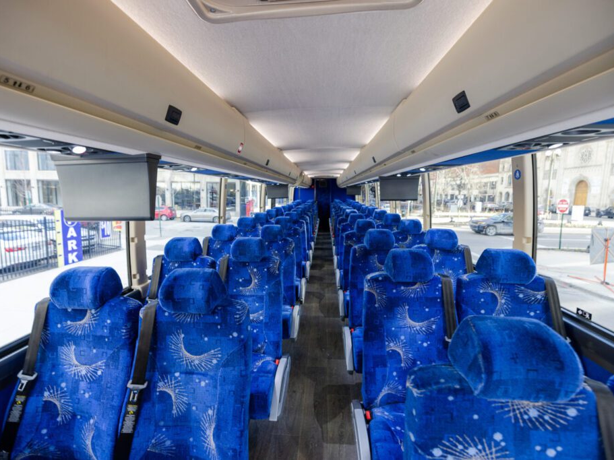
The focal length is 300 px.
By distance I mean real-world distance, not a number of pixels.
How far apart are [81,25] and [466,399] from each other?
1.95m

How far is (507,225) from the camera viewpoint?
4154 millimetres

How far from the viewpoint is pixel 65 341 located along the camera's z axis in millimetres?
1674

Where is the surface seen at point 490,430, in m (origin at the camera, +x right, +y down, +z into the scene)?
(0.57, 0.62, 0.95)

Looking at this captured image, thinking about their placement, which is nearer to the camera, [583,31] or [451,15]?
[583,31]

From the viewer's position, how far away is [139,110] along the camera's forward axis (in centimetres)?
160

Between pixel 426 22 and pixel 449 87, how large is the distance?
39 cm

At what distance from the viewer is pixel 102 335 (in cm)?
166

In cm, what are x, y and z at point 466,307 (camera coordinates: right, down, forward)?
(127, 62, 245)

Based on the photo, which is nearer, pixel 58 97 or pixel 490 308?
pixel 58 97

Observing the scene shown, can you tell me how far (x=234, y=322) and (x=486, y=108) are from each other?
178 centimetres

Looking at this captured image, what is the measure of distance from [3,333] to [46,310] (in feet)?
3.21

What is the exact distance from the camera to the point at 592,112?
1.31 meters

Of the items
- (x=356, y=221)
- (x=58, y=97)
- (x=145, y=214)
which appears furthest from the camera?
(x=356, y=221)

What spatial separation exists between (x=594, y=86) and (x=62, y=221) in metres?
3.99

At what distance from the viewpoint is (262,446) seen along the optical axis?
2.44 meters

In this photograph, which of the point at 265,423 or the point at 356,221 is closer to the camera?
the point at 265,423

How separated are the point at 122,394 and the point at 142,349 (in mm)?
276

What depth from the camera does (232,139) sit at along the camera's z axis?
3066 millimetres

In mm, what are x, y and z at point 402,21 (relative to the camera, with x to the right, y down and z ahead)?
(518, -1143, 1662)

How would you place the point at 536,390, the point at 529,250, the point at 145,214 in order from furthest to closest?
the point at 529,250 → the point at 145,214 → the point at 536,390

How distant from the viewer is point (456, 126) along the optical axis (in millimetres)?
2070

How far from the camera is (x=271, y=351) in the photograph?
274cm
